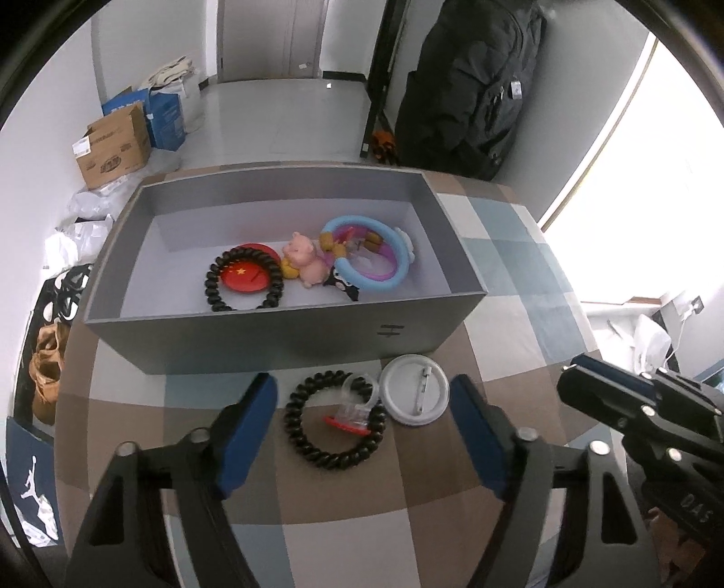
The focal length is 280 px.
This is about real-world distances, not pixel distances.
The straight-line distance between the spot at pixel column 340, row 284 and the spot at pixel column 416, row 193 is 7.9 centimeters.
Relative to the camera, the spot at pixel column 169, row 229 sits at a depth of 15.2 centimeters.
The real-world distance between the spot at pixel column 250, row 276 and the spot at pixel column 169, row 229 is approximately 7.1 centimeters.
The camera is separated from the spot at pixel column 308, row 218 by 17.8 centimeters.
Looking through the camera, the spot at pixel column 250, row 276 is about 16.5 centimeters away.
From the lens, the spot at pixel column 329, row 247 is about 16.0 centimeters away.
